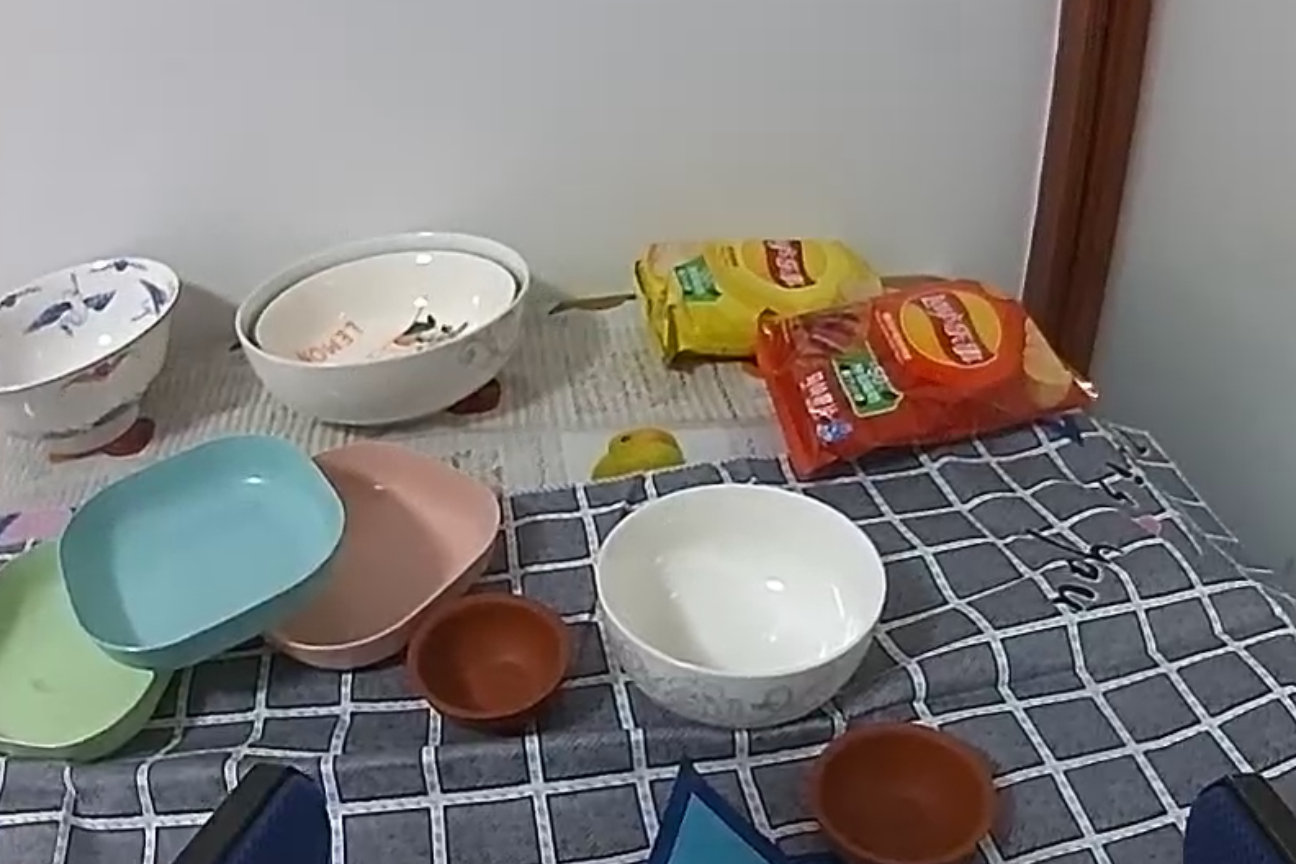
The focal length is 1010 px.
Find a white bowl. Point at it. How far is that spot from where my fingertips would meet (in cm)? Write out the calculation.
Where the fingertips would meet: at (768, 765), depth ≈ 12.9 cm
White bowl: at (742, 603), depth ≈ 46.3 cm
Ahead = object depth − fingertip depth = 46.3 − 12.9 = 33.4 cm
Right of the fingertips ≈ -0.9 cm
Down from the fingertips ≈ 1.6 cm
Straight-line distance = √(ahead² + right² + down²) = √(33.4² + (-0.9)² + 1.6²) = 33.5 cm
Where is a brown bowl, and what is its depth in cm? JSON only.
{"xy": [897, 794], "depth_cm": 38.6}
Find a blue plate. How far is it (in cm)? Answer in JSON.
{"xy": [187, 558], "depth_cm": 44.4}
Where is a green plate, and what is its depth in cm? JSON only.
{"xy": [23, 684], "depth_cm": 40.6}
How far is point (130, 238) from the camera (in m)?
0.626
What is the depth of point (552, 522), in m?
0.529
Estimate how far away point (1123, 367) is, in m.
0.805
